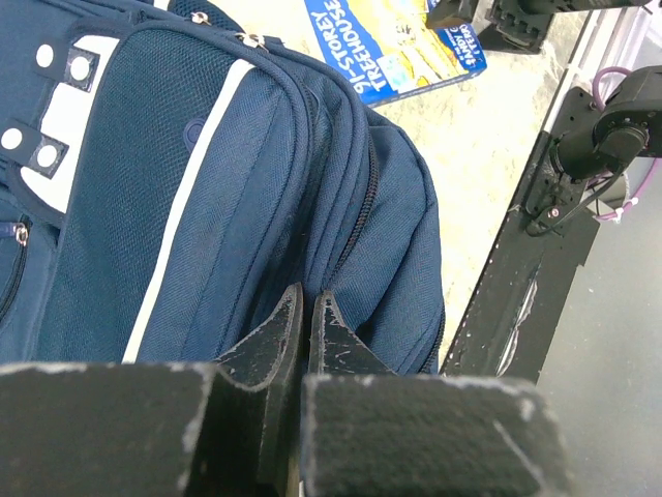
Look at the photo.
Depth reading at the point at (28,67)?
about 26.9 centimeters
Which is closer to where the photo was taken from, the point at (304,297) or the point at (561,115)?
the point at (304,297)
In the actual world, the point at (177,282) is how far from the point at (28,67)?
about 22.7 centimeters
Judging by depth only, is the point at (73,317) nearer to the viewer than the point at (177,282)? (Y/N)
N
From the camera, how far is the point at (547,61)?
about 53.7 centimeters
